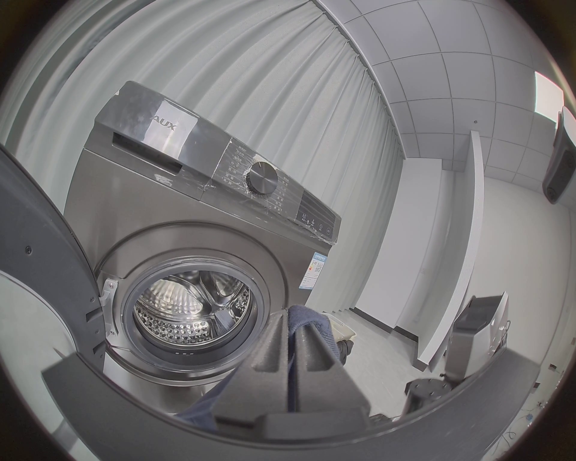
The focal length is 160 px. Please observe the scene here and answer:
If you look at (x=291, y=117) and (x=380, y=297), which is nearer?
(x=291, y=117)

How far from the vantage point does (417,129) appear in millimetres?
1734

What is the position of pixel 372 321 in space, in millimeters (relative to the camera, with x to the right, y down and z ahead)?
(1270, 1381, 1953)

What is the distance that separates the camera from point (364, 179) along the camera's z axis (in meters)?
1.523

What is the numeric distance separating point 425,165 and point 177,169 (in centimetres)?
341.7

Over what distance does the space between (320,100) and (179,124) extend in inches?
48.28

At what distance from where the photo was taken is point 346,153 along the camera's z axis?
1260 millimetres

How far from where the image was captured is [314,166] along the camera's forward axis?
3.495 ft

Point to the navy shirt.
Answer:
(307, 322)

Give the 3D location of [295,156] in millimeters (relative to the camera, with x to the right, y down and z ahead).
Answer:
(46, -473, 950)

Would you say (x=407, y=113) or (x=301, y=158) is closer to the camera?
(x=301, y=158)

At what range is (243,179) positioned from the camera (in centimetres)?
25.5

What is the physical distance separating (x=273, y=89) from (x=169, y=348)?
1.259m

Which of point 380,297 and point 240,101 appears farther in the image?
point 380,297

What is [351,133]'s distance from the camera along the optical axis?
125.8 cm

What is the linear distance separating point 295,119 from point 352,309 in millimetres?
2572

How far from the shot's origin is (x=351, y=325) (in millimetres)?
1708

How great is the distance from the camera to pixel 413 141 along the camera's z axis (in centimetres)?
199.5
